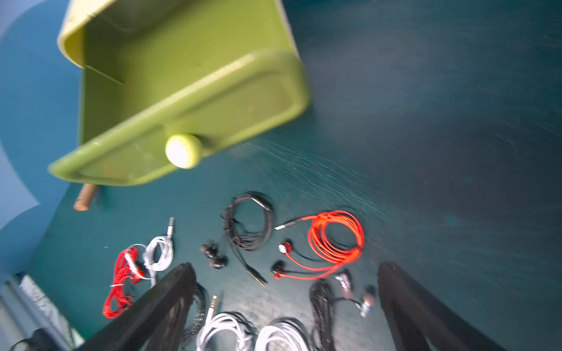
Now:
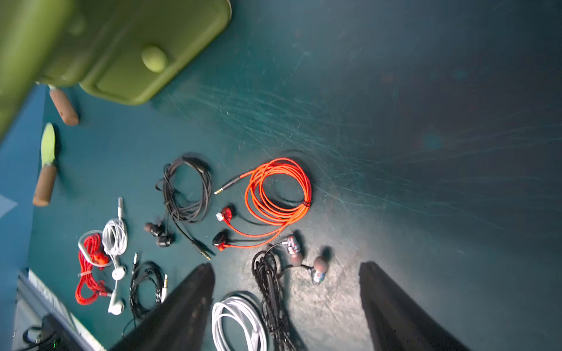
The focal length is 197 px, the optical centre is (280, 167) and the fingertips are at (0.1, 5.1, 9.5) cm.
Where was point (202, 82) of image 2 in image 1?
[275, 141]
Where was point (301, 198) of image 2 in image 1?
[353, 244]
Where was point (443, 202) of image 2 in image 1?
[461, 263]
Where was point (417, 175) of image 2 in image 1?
[441, 241]
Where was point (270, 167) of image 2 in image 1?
[331, 216]
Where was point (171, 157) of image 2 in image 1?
[236, 192]
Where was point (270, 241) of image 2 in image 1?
[322, 276]
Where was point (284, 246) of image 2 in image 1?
[336, 280]
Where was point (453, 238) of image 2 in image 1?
[468, 289]
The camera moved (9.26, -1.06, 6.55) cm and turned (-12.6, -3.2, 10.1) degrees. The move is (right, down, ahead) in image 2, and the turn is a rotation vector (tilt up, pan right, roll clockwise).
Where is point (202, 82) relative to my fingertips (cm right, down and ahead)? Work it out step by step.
Same point in image 1: (275, 141)
Lens distortion: small
Corrected for the turn = (275, 141) rotated by (12.6, 3.2, -10.1) degrees = (277, 95)
Disparity in x = 277 - 202 = 75 px
Pixels from centre = 277 - 280 = -3 px
Depth = (focal length * move right - pixels from centre * move ahead) / disparity = (197 * 9.26 - (-3) * 6.55) / 75 = (1824.22 - (-19.65)) / 75 = 1843.87 / 75 = 24.6 cm
Right of the camera: about -9.7 cm
Down from the camera: about -9.9 cm
Offset = (right, down, depth) - fingertips = (-9.7, -9.9, 24.6) - (0.1, 5.1, 9.5) = (-9.8, -15.0, 15.1) cm
Would the fingertips close on that exact spot? no
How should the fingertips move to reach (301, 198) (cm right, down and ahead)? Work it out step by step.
Same point in image 1: (353, 244)
Lens distortion: small
Corrected for the turn = (353, 244) rotated by (12.6, 3.2, -10.1) degrees = (370, 185)
Disparity in x = 370 - 301 = 69 px
Pixels from centre = 370 - 280 = 90 px
Depth = (focal length * move right - pixels from centre * move ahead) / disparity = (197 * 9.26 - 90 * 6.55) / 69 = (1824.22 - 589.5) / 69 = 1234.72 / 69 = 17.9 cm
Right of the camera: about 1.9 cm
Down from the camera: about 2.6 cm
Offset = (right, down, depth) - fingertips = (1.9, 2.6, 17.9) - (0.1, 5.1, 9.5) = (1.8, -2.5, 8.4) cm
Would the fingertips close on that exact spot? no
